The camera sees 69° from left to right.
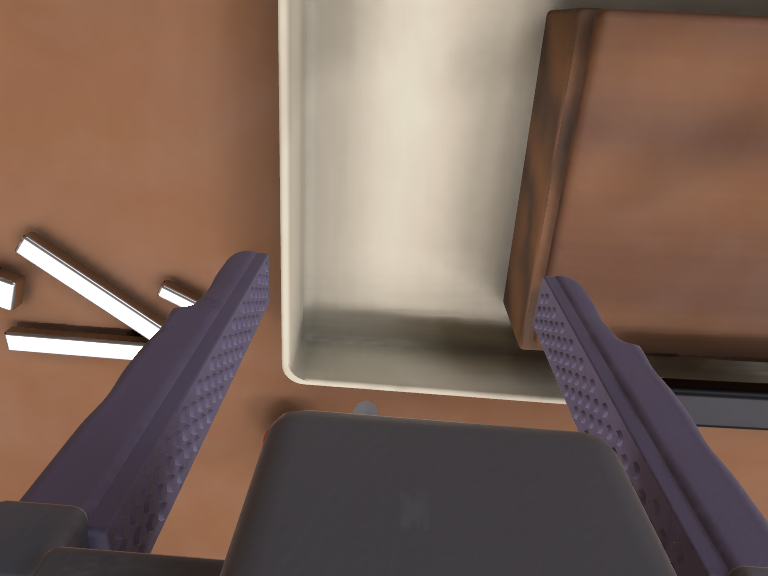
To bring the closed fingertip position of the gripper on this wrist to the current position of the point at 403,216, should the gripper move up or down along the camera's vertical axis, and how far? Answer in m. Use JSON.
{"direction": "up", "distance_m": 0.034}

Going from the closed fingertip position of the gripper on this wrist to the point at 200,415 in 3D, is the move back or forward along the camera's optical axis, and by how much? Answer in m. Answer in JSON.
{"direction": "back", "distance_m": 0.057}

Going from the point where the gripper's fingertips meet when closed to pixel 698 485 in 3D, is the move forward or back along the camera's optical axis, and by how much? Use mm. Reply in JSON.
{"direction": "back", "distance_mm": 79}

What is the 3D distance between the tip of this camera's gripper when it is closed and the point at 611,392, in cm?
7.2

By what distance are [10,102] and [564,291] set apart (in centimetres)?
24.8

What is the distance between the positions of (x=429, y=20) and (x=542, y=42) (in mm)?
46

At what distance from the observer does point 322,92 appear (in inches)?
9.29

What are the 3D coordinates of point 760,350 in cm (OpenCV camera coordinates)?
(15.3, 2.5, 22.7)

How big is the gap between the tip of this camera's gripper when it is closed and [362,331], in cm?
12.0

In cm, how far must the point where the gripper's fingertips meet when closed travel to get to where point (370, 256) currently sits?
10.1

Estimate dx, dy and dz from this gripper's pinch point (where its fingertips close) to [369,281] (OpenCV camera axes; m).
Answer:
(-0.013, -0.004, 0.105)

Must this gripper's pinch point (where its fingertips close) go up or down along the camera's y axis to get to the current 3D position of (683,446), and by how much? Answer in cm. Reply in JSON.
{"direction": "down", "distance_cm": 2.8}

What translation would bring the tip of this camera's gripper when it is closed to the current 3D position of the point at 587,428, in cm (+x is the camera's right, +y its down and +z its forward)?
(3.9, 3.0, -4.7)

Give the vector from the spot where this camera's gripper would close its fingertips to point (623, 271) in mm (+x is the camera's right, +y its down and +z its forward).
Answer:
(85, -7, 44)

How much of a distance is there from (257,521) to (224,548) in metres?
0.37

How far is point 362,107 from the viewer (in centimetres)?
23.8

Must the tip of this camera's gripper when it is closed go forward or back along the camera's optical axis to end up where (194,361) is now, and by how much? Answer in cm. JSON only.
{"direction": "back", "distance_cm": 5.7}

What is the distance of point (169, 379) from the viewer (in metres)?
0.10

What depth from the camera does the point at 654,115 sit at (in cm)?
18.6

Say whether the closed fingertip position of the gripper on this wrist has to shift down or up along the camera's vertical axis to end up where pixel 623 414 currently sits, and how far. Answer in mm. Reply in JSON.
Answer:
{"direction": "down", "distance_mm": 24}
